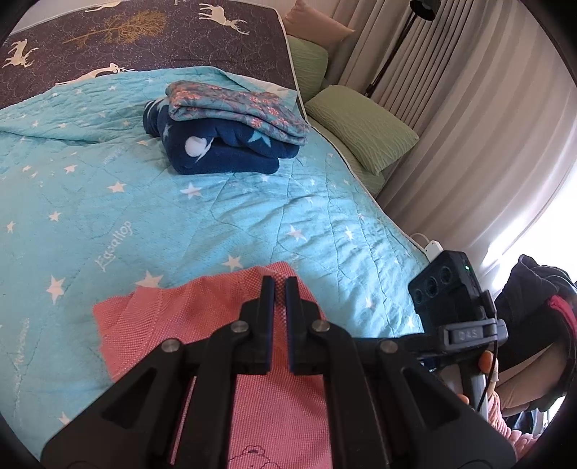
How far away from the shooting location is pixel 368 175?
0.833 meters

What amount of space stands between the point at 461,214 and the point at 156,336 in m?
1.139

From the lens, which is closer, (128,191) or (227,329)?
(227,329)

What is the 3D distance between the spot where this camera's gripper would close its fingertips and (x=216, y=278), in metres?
0.066

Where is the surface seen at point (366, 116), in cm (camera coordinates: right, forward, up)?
(37.8, 82.1, 48.5)

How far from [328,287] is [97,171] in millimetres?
362

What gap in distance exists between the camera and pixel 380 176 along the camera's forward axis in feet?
2.950

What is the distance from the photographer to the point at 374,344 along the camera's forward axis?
7.1cm

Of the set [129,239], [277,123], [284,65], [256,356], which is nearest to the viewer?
[256,356]

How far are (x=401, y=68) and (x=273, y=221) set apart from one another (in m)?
1.063

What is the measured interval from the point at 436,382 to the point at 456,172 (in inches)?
41.99

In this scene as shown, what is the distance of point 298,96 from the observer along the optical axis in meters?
0.822

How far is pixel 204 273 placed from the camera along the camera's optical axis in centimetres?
21.1

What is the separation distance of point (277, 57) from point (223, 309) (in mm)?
999

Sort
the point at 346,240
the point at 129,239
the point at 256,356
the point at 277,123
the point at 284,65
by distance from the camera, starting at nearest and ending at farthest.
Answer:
the point at 256,356
the point at 129,239
the point at 277,123
the point at 346,240
the point at 284,65

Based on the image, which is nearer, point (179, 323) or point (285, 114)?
point (179, 323)

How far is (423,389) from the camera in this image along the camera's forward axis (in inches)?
1.77

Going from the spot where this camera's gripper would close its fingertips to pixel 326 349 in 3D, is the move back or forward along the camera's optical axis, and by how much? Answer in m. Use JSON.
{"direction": "back", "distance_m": 0.061}

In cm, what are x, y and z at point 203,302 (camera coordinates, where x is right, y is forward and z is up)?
(-5.8, 15.8, -5.7)

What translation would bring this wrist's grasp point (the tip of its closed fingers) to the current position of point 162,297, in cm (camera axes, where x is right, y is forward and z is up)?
(-9.0, 1.8, -1.8)

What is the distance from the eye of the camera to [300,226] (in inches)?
12.25

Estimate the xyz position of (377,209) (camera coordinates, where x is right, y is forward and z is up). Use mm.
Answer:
(289, 608, 58)

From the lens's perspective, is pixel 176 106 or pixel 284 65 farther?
pixel 284 65

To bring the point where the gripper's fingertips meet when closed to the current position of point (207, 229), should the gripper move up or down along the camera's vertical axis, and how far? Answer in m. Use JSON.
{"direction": "up", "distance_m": 0.034}

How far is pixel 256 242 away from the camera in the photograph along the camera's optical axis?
259mm

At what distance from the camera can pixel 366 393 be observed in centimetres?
4.5

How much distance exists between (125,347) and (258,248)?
0.177 m
